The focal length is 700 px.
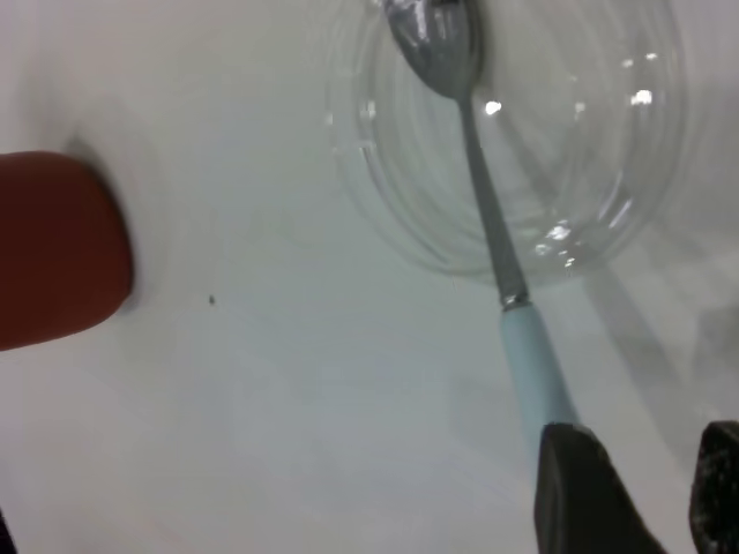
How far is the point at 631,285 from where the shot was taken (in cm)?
16.1

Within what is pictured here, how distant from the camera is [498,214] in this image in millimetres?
181

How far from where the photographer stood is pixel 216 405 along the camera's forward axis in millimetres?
327

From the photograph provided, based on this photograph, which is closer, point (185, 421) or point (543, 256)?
point (543, 256)

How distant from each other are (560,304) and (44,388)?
455 mm

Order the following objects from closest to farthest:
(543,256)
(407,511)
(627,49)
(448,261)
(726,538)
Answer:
(726,538) → (627,49) → (543,256) → (448,261) → (407,511)

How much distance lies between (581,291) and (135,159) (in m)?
0.218

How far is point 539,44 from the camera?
0.527 ft

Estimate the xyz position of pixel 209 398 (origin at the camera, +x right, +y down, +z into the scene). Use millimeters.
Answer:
(-72, 54, 330)

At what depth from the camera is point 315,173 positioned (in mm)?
228

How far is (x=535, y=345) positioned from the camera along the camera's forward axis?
7.19 inches

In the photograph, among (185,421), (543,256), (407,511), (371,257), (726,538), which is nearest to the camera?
(726,538)

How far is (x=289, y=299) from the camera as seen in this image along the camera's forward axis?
260 mm

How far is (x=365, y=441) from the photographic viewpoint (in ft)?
0.825

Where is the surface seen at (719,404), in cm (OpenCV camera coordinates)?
(7.7, 2.6, 15.4)

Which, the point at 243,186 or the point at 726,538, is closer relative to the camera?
the point at 726,538

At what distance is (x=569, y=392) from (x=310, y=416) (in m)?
0.121

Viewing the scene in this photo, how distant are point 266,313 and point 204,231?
0.046 m

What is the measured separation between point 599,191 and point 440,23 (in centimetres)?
5.7

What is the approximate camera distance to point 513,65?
167mm

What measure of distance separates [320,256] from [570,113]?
105mm

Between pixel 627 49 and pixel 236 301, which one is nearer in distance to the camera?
pixel 627 49

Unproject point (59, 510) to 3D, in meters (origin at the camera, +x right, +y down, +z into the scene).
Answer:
(-0.255, 0.191, 0.596)
